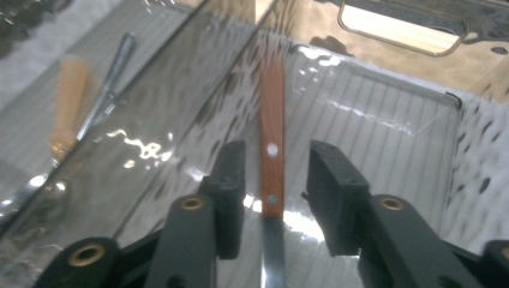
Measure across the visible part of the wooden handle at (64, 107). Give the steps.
Physical size ≈ 1.5 cm
Edge pixels: (56, 106), (77, 110)
Size in the image = √((77 − 56)² + (110 − 106)²) = 21 px
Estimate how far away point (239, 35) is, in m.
0.219
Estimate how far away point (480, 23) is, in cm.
16.5
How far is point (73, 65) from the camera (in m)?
0.210
